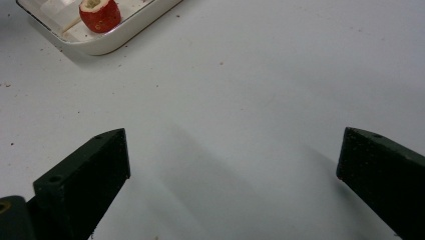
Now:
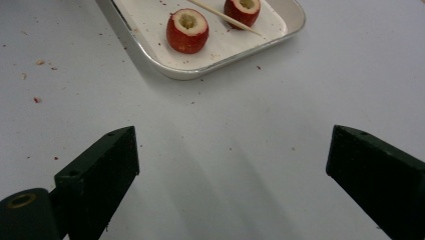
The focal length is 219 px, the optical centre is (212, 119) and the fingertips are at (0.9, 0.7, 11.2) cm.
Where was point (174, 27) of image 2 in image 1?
[81, 11]
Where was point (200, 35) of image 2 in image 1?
[104, 8]
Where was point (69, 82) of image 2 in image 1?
[19, 90]
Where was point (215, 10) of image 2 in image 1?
out of view
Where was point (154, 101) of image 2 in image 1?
[87, 76]
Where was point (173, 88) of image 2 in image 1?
[102, 61]
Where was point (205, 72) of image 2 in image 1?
[125, 37]
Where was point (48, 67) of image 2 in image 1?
[4, 86]
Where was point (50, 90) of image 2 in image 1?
[7, 100]
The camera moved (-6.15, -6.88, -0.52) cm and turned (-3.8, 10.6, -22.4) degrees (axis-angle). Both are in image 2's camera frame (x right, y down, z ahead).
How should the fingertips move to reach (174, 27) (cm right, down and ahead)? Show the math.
Match in image 1: (81, 11)
Lens distortion: small
With the camera's turn undone = (81, 11) rotated by (3.8, -10.6, 22.4) degrees = (78, -81)
Shift in y = -81 − 27 = -108 px
Pixels from centre = -81 − 119 = -200 px
Depth = (focal length × move down − pixels from centre × move ahead) ÷ shift = (219 × (-6.88) − (-200) × (-0.52)) ÷ (-108) = (-1506.72 − 104) ÷ (-108) = -1610.72 ÷ (-108) = 14.9 cm
Right of the camera = (x − centre x) × depth ÷ focal length = (174 − 212) × 14.9 ÷ 219 = -2.6 cm
Down from the camera = (y − centre y) × depth ÷ focal length = (27 − 119) × 14.9 ÷ 219 = -6.3 cm
Offset = (right, down, depth) − fingertips = (-2.6, -6.3, 14.9) − (0.9, 0.7, 11.2) = (-3.5, -7.0, 3.7) cm
Between the fingers? no
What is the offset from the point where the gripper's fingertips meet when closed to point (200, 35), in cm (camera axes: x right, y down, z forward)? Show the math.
Match in image 1: (104, 8)
Lens distortion: small
With the camera's turn undone = (104, 8) rotated by (3.8, -10.6, 22.4) degrees = (107, -70)
Shift in y = -70 − 35 = -105 px
Pixels from centre = -70 − 119 = -189 px
Depth = (focal length × move down − pixels from centre × move ahead) ÷ shift = (219 × (-6.88) − (-189) × (-0.52)) ÷ (-105) = (-1506.72 − 98.28) ÷ (-105) = -1605 ÷ (-105) = 15.3 cm
Right of the camera = (x − centre x) × depth ÷ focal length = (200 − 212) × 15.3 ÷ 219 = -0.8 cm
Down from the camera = (y − centre y) × depth ÷ focal length = (35 − 119) × 15.3 ÷ 219 = -5.9 cm
Offset = (right, down, depth) − fingertips = (-0.8, -5.9, 15.3) − (0.9, 0.7, 11.2) = (-1.7, -6.6, 4.1) cm
Between the fingers? no
